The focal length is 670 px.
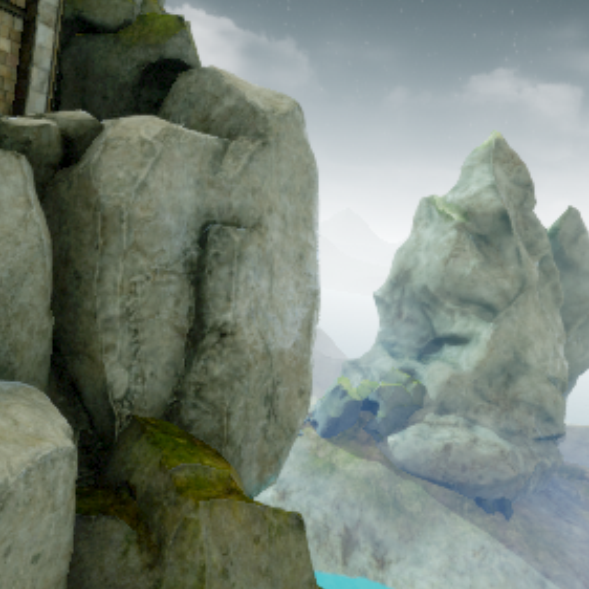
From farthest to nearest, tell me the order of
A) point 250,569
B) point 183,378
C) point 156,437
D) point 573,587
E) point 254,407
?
1. point 573,587
2. point 254,407
3. point 183,378
4. point 156,437
5. point 250,569

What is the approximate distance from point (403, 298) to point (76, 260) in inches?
2097

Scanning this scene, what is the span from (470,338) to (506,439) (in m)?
8.68

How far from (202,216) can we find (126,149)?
2.70 meters

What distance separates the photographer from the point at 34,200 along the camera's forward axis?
12.2 meters

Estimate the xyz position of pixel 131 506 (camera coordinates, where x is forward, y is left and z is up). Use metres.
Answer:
(12.82, 3.24, -4.11)

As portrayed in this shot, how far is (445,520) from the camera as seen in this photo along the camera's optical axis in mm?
50163

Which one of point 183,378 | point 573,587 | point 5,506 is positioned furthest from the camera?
point 573,587

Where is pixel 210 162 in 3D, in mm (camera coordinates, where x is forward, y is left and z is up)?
(15954, 2093, 3193)

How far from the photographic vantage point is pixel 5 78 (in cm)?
1607

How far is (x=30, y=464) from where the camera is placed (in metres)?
9.36

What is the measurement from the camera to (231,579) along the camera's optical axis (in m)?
12.4

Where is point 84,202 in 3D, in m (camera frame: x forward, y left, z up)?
(13.50, 4.44, 1.95)

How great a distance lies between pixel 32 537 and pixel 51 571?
3.76 ft

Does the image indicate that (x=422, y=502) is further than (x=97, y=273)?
Yes

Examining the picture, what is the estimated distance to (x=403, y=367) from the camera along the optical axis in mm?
59991

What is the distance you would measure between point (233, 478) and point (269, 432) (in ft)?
12.4

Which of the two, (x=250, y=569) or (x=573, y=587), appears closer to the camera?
(x=250, y=569)

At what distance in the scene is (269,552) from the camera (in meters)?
13.2

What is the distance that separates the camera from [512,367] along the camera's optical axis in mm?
58224

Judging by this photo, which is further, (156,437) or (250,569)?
(156,437)

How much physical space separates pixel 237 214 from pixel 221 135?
2690mm

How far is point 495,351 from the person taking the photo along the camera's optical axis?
5747 centimetres
